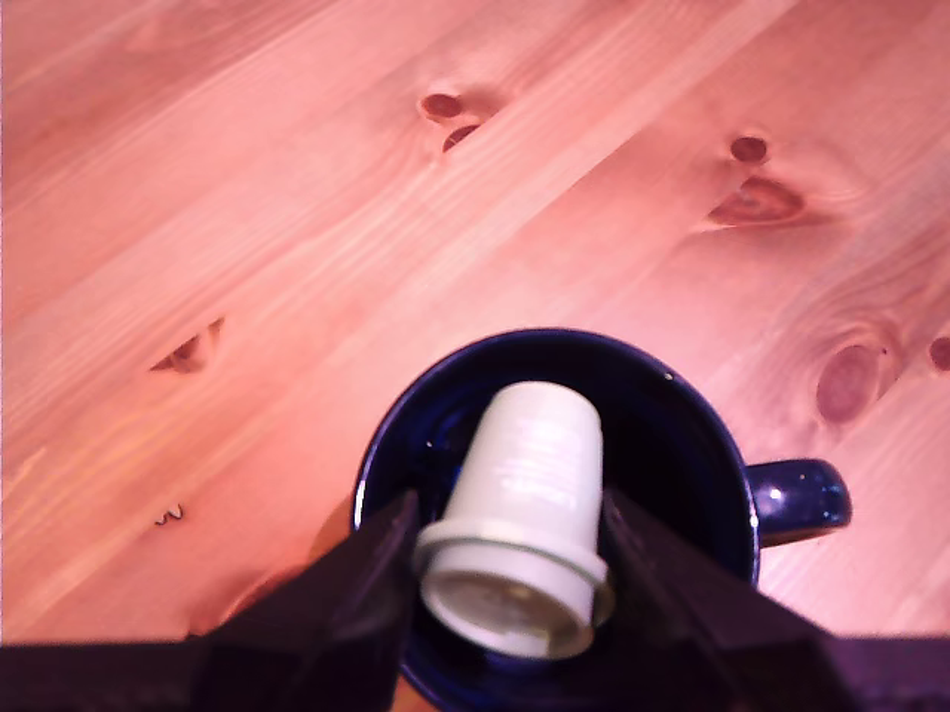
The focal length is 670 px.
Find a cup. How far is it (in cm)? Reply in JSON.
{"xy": [509, 564], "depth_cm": 9.3}
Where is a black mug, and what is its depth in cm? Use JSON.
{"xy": [671, 453], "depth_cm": 16.0}
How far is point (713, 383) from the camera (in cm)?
24.9
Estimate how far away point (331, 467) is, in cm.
23.4
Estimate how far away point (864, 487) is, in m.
0.237
